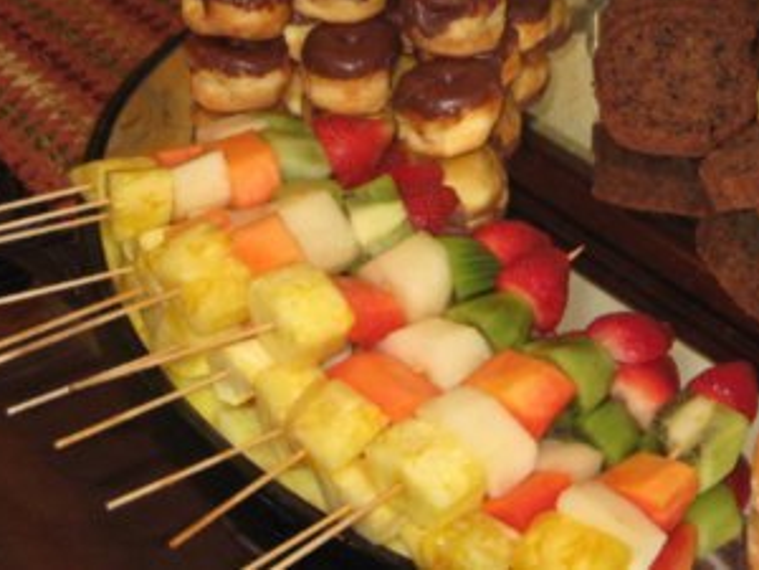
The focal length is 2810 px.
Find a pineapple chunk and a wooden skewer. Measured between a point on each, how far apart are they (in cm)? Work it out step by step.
Pineapple chunk: at (426, 472), depth: about 105.1 cm
Wooden skewer: at (137, 368), depth: about 110.5 cm
Offset across the image: about 12.1 cm
Depth offset = 110.5 - 105.1 = 5.4 cm
Straight-line distance = sqrt(offset across the image^2 + depth offset^2) = sqrt(12.1^2 + 5.4^2) = 13.3 cm
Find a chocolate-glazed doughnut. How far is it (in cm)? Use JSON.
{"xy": [236, 1], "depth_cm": 128.9}
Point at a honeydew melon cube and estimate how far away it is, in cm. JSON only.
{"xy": [487, 434], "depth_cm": 107.7}
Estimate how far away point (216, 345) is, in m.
1.113
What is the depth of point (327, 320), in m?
1.122
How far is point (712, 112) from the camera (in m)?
1.243
